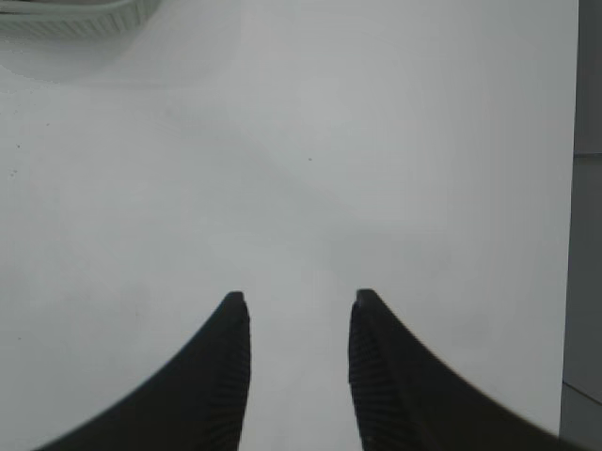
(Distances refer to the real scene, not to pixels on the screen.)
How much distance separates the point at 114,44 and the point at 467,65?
0.826ft

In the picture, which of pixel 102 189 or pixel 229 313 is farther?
pixel 102 189

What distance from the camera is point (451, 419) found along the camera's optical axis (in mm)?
66

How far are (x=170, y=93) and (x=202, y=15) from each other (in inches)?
2.16

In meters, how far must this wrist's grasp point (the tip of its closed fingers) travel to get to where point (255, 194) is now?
0.205

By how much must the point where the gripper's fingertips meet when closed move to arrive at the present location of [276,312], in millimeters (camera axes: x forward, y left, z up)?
(211, 18, -50)

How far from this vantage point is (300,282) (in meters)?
0.335

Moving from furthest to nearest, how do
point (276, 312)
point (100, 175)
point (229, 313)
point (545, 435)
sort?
point (276, 312) → point (100, 175) → point (229, 313) → point (545, 435)

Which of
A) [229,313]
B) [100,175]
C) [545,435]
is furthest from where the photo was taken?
[100,175]

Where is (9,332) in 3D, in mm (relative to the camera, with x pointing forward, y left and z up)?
(289, 182, -77)

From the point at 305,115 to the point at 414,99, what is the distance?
0.281 ft

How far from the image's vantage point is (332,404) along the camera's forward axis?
1.150 ft

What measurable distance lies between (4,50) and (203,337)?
0.269 metres

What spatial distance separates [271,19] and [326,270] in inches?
7.07

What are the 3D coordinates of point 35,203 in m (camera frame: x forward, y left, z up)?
(0.287, 0.165, 0.003)

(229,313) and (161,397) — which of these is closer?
(161,397)

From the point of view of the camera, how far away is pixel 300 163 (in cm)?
32.7

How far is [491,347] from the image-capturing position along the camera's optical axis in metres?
0.385

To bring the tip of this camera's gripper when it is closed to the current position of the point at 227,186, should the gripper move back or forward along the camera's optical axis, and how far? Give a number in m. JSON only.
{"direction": "forward", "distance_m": 0.194}

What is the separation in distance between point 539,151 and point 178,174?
0.285 m

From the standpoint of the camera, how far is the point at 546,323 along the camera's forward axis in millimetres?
396

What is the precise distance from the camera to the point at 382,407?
0.281 ft

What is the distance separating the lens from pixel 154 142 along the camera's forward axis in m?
0.301

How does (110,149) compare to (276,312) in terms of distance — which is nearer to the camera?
(110,149)

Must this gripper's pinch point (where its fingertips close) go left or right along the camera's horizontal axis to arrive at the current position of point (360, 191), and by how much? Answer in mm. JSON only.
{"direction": "right", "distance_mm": 44}

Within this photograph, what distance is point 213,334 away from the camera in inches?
3.65

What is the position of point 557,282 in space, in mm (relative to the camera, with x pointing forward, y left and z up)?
(395, -216, -63)
